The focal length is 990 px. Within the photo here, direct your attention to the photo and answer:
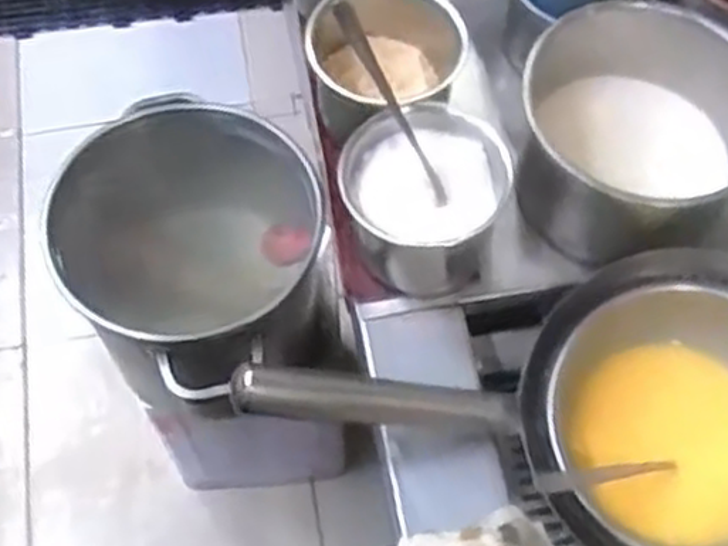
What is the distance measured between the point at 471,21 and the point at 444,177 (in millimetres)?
207

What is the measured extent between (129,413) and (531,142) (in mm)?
887

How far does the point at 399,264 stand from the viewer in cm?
74.7

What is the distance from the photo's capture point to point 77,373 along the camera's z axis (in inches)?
58.62

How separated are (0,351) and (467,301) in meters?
0.985

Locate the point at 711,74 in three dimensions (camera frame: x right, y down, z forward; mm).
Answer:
(270, -154, 760)

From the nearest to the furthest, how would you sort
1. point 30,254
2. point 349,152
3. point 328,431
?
point 349,152
point 328,431
point 30,254

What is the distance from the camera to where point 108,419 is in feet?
4.784

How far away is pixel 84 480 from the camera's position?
142.9 cm

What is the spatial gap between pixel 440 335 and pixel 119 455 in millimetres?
806

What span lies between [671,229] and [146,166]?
0.554 m

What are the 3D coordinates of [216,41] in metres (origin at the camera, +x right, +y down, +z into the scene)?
(-0.262, -0.411, 1.761)

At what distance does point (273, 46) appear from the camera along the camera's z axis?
1.766 meters

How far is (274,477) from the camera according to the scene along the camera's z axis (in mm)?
1431

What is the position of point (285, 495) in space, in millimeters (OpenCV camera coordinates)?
(-112, 320, 1437)

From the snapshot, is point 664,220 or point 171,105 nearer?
point 664,220

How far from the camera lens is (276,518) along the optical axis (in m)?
1.427

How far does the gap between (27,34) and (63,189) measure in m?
0.880

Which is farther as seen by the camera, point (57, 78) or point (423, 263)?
point (57, 78)

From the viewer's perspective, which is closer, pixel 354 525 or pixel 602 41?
pixel 602 41

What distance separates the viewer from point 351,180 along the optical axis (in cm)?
71.4

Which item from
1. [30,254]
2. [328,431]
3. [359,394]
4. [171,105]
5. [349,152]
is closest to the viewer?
[359,394]

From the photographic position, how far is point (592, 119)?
2.594ft
